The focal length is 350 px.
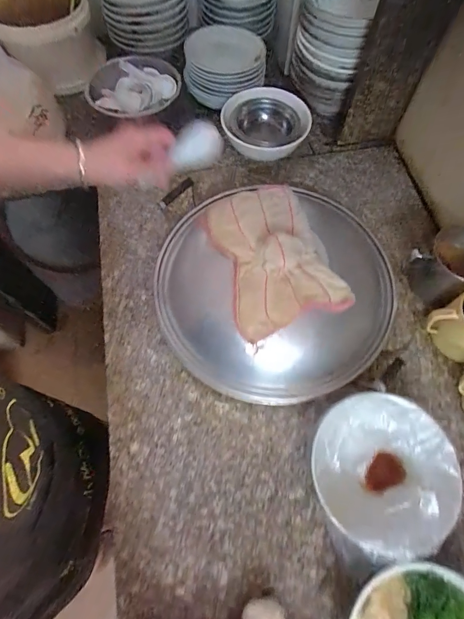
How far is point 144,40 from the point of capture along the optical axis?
78.3 cm

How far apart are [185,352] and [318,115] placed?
0.67 metres

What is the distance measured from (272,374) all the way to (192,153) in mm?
326

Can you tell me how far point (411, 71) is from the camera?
63.3cm

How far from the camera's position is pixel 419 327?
0.58 m

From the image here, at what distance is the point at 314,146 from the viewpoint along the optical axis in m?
0.79

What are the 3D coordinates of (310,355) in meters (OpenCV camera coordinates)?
(0.111, 0.066, 0.498)

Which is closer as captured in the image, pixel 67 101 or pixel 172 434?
pixel 172 434

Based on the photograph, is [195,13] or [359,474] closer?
[359,474]

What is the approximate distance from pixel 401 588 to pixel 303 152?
29.38 inches

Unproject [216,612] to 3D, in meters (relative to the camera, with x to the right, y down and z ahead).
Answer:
(-0.019, 0.375, 0.433)

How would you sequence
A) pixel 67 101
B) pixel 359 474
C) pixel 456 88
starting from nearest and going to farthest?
pixel 359 474 → pixel 456 88 → pixel 67 101

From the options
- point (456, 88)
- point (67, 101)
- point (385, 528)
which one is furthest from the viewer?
point (67, 101)

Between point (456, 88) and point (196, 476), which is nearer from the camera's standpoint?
point (196, 476)

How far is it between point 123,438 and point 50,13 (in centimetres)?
93.4

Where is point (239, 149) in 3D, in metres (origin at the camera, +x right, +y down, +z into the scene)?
(0.015, -0.322, 0.704)

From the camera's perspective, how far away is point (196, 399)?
1.768 feet

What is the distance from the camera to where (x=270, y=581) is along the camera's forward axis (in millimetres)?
449

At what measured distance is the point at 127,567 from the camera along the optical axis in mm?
451

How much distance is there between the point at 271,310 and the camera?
1.617 ft

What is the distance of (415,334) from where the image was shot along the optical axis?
57.8cm

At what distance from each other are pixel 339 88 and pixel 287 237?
0.43 metres

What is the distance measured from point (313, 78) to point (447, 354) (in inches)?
23.35
